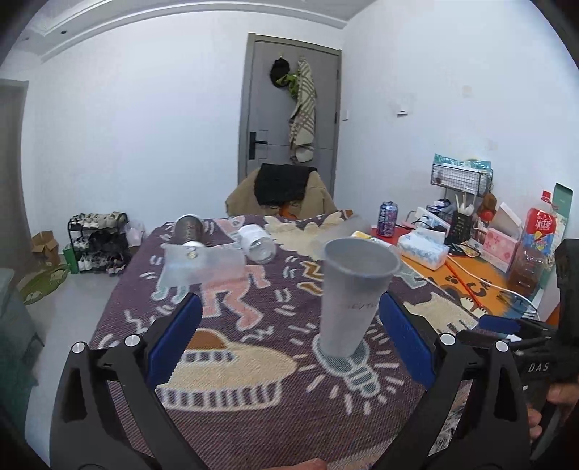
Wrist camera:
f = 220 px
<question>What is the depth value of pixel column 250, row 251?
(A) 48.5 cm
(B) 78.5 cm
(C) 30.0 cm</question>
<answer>(A) 48.5 cm</answer>
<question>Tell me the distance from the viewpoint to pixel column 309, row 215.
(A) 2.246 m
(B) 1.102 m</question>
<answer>(B) 1.102 m</answer>
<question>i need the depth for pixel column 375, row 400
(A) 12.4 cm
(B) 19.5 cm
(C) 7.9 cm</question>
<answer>(B) 19.5 cm</answer>
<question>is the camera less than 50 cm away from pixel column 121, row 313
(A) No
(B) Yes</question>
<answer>(B) Yes</answer>
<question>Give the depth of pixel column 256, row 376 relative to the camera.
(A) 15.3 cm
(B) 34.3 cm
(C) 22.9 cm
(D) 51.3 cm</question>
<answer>(C) 22.9 cm</answer>
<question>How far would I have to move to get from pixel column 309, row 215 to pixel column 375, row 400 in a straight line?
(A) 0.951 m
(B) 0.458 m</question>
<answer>(A) 0.951 m</answer>
